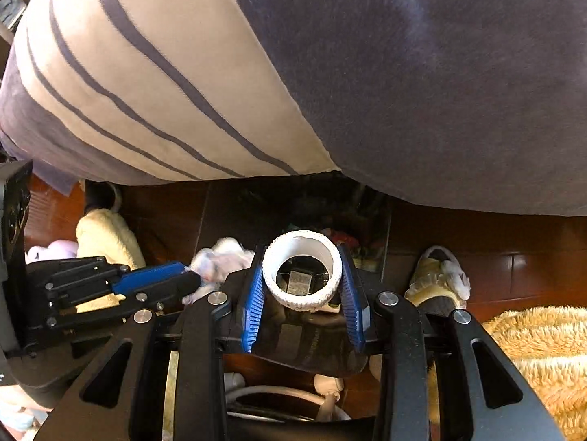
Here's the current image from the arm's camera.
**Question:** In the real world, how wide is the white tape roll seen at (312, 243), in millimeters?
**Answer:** 32 mm

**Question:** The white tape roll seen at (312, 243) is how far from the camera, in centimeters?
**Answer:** 10.9 cm

